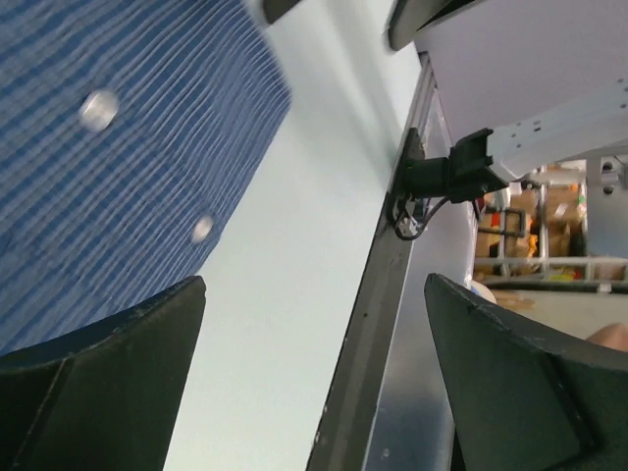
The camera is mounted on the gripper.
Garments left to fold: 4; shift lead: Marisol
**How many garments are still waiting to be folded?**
There are 4 garments left to fold.

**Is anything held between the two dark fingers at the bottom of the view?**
No, there is nothing gripped between those two fingers.

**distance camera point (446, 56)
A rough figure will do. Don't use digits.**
Seventy-six centimetres.

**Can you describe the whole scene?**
A dark blue striped cloth with pale buttons lies on a white work surface, with dark gripper fingers reaching into view. Beyond the edge of the surface is another piece of robotic equipment with a black end and cables. Metal rails and brown boxes can be seen blurred in the background.

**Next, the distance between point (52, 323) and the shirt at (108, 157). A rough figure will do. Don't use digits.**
Eight centimetres.

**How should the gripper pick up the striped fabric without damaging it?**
Pinch a fold or edge of the cloth gently, keep clear of the buttons, and lift slowly so it doesn't snag.

